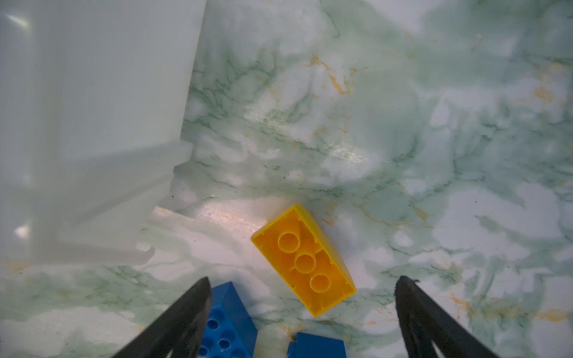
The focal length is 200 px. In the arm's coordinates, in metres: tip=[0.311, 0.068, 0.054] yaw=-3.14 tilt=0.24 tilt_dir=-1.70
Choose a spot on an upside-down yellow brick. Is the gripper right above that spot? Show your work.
Upside-down yellow brick: at (303, 260)
Spot straight below the gripper: (298, 255)
Gap right in the picture ≈ 0.003 m
Gap up in the picture ≈ -0.005 m
Picture right, in the arm's axes = (cos(yaw), sin(yaw)) = (cos(-3.14), sin(-3.14)) = (-1.000, -0.002)
Picture up, in the arm's axes = (-sin(yaw), cos(yaw)) = (0.002, -1.000)
Move = gap right × picture right + gap up × picture up = 0.003 × (-1.000, -0.002) + (-0.005) × (0.002, -1.000) = (-0.003, 0.005) m
Goal = tip + move = (0.311, 0.068) + (-0.003, 0.005) = (0.308, 0.073) m
Length of the move = √((-0.003)² + 0.005²) = 0.006 m
Lined up (within 0.02 m)? 0.006 < 0.02, so yes
